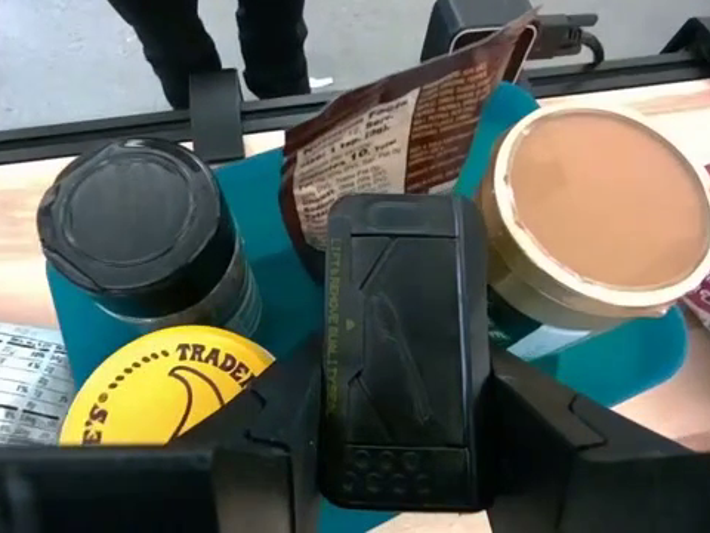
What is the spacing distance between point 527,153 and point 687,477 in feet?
0.288

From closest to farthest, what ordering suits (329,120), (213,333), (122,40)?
(213,333)
(329,120)
(122,40)

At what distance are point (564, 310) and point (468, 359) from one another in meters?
0.039

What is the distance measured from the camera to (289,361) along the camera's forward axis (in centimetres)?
8.6

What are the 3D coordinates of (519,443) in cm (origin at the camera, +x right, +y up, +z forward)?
(2.5, -2.7, 7.3)

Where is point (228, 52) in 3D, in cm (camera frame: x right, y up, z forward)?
(-31.8, 53.7, 119.9)

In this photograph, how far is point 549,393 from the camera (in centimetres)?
7.3

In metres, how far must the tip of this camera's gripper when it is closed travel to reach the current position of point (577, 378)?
0.078

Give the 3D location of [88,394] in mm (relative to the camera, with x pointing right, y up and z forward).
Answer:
(-55, -26, 97)

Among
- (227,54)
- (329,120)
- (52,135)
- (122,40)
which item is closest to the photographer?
(329,120)

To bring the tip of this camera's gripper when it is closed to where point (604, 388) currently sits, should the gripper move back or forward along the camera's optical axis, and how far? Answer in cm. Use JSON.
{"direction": "forward", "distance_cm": 4.1}

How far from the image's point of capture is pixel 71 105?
122.2 centimetres

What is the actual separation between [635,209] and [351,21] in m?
1.404

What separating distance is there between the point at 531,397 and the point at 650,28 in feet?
5.725

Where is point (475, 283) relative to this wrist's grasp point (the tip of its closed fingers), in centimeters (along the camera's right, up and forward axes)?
(1.2, 1.6, -2.2)

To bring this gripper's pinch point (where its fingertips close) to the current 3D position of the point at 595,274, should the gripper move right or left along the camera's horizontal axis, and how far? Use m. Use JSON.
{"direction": "right", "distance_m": 0.042}

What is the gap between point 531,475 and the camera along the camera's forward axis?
0.230 feet

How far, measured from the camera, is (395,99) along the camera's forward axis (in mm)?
124

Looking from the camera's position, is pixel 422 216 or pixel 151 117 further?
pixel 151 117

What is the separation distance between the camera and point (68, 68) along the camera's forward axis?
4.140 ft

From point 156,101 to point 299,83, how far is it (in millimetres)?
419

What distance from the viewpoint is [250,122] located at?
25.5 cm

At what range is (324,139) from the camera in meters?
0.132

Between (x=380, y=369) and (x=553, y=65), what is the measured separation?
0.266 m

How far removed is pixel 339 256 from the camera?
0.088 meters

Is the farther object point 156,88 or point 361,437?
point 156,88

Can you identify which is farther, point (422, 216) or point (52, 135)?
point (52, 135)
